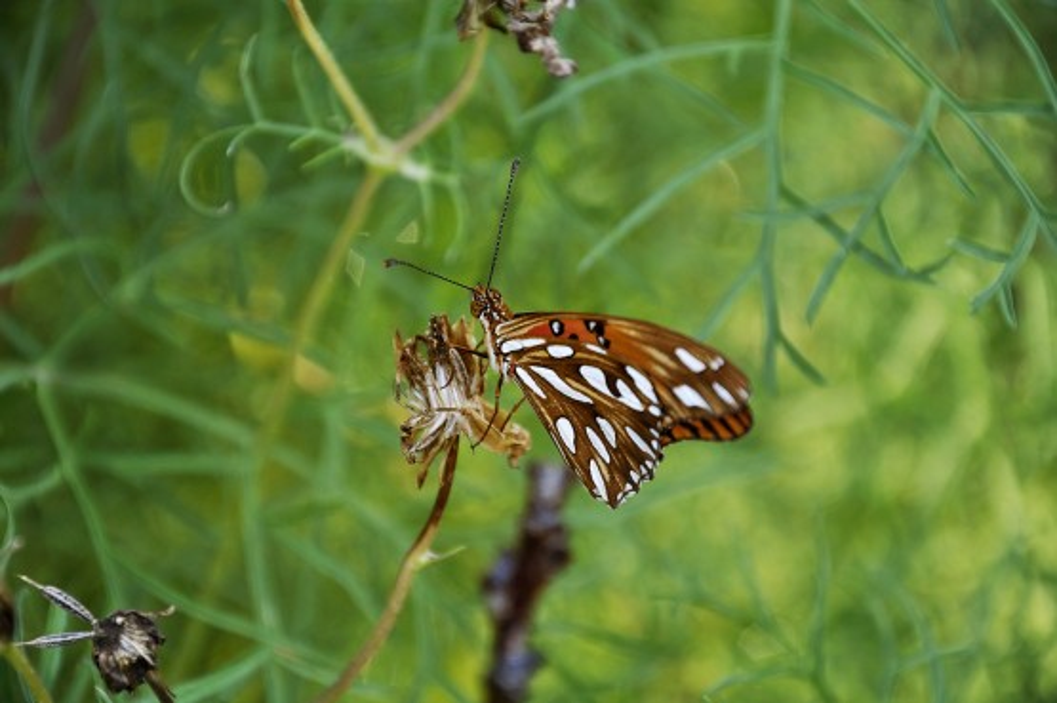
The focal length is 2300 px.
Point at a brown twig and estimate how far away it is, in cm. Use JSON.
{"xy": [526, 583], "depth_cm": 33.2}
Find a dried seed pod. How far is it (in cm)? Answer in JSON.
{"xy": [448, 397], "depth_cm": 31.2}
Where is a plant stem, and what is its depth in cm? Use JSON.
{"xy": [398, 583], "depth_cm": 30.1}
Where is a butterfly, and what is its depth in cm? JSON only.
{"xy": [608, 385], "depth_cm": 33.2}
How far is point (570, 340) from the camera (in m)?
0.32
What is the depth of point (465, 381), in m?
0.31
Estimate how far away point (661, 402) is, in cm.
32.8
